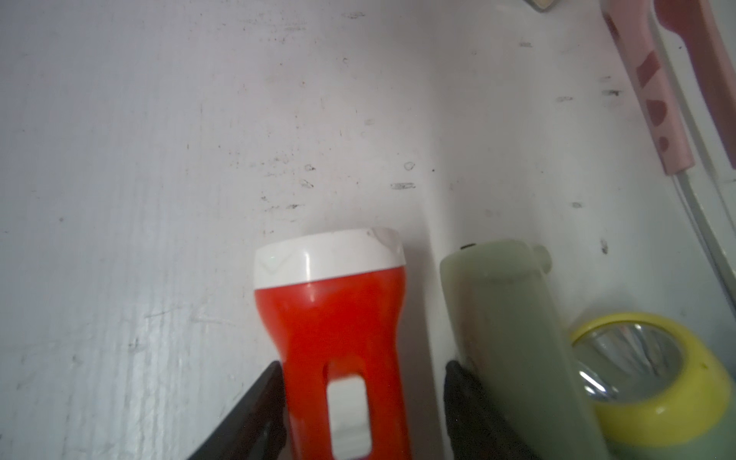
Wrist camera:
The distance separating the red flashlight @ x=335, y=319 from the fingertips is 0.043 metres.
